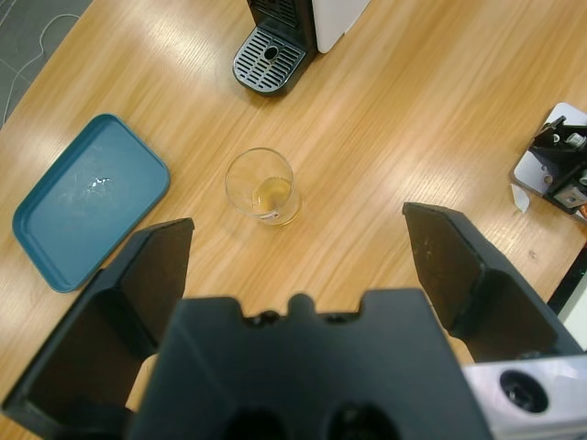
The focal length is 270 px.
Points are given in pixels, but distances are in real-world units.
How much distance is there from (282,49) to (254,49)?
3.8cm

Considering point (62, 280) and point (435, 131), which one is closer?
point (435, 131)

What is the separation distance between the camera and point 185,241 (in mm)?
112

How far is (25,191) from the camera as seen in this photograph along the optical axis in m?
0.421

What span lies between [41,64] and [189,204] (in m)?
1.916

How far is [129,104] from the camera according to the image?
1.339ft

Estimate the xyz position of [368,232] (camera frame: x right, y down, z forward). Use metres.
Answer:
(0.084, -0.007, 0.333)

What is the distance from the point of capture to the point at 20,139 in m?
0.435

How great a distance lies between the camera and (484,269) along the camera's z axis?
0.071 m

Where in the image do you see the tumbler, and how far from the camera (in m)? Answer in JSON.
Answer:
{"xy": [260, 185], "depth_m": 0.334}

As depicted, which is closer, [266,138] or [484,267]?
[484,267]

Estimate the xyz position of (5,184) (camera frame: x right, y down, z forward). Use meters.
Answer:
(-0.481, -0.087, 0.429)

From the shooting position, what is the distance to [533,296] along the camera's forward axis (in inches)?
2.50

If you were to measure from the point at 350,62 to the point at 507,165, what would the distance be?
234 mm

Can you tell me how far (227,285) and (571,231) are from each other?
0.407 m

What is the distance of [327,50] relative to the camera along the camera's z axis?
1.184 feet

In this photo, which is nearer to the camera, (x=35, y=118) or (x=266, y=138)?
(x=266, y=138)

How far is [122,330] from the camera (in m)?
0.077
